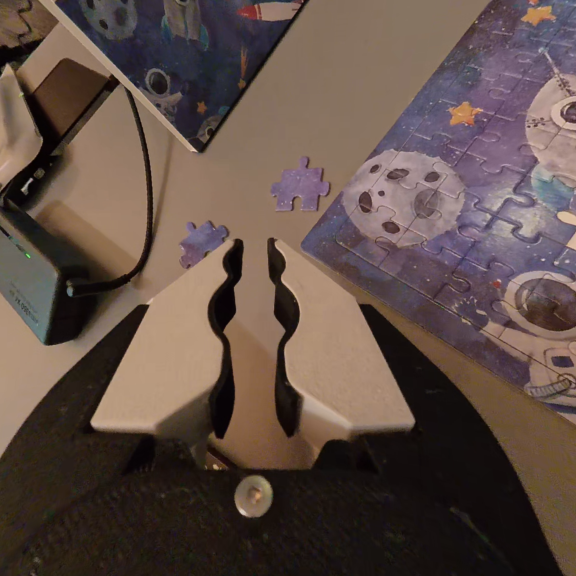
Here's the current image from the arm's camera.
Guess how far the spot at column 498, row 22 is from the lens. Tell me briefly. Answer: It's 0.203 m away.
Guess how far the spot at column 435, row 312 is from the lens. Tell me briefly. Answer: It's 0.167 m away.
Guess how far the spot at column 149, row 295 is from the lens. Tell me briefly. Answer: It's 0.210 m away.
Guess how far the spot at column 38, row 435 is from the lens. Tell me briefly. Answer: It's 0.059 m away.
